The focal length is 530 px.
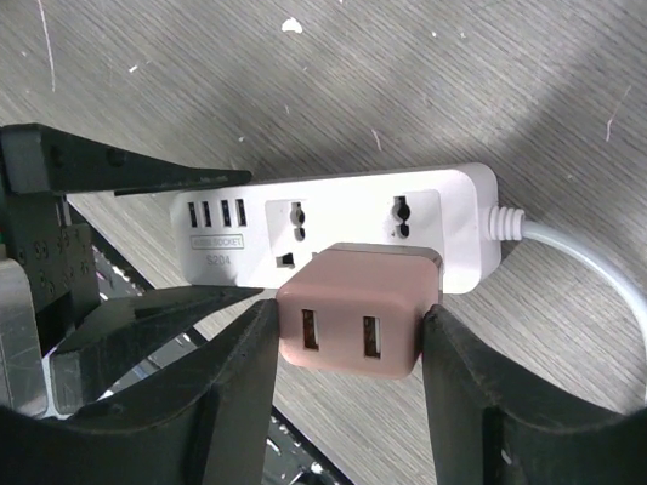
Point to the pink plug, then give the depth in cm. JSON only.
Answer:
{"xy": [361, 286], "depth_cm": 14.0}

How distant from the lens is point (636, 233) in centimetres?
19.3

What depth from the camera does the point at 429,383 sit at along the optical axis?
0.128 meters

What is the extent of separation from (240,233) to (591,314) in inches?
6.27

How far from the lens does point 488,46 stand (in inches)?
7.90

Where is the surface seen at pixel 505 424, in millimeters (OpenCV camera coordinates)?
(22, 22, 62)

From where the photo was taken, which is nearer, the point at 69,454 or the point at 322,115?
the point at 69,454

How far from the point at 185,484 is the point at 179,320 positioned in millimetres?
165

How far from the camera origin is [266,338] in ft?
0.417

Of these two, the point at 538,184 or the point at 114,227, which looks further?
the point at 114,227

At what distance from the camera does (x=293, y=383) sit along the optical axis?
0.311 metres

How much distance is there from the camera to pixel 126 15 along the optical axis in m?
0.287

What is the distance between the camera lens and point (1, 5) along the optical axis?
1.094 feet

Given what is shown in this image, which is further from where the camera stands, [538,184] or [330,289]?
[538,184]

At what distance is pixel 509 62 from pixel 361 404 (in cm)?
19.0

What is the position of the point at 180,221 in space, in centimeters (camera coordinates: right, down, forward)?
(-7.1, -1.1, 26.9)

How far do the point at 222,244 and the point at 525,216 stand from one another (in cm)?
13.9

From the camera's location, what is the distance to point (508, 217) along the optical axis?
196mm
